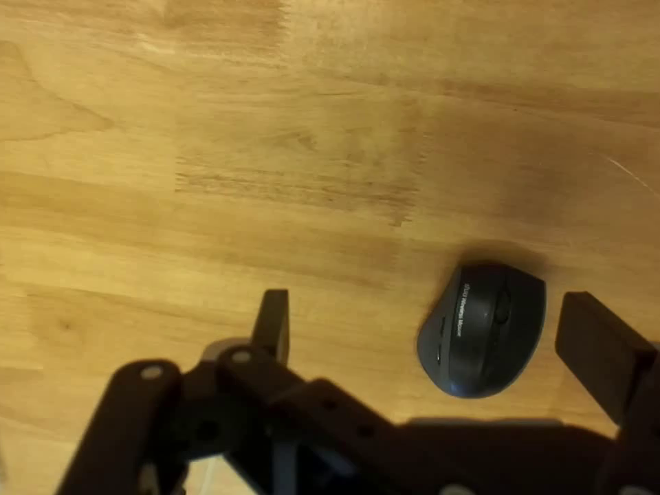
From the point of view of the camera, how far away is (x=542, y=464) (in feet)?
0.28

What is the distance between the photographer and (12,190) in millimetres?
292

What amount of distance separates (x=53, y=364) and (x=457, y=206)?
0.977 ft

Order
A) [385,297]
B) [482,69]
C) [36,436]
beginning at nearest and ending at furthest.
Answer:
[482,69] → [385,297] → [36,436]

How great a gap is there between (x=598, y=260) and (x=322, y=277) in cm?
16.4

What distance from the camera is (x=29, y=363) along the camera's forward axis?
35.9 centimetres

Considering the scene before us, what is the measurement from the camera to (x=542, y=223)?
290 millimetres

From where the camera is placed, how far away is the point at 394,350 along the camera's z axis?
1.116 feet

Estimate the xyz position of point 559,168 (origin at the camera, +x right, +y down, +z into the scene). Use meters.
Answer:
(0.124, -0.042, 0.273)

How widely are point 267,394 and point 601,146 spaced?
24.3cm

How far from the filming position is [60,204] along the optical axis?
0.29 metres

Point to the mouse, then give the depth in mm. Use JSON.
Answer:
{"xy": [476, 337], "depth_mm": 299}

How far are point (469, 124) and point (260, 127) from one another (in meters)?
0.11

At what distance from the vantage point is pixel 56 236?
306 millimetres

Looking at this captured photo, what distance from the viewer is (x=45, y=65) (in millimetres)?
257

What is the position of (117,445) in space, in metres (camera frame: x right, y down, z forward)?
(-0.036, 0.034, 0.086)

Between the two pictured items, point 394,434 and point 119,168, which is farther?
point 119,168
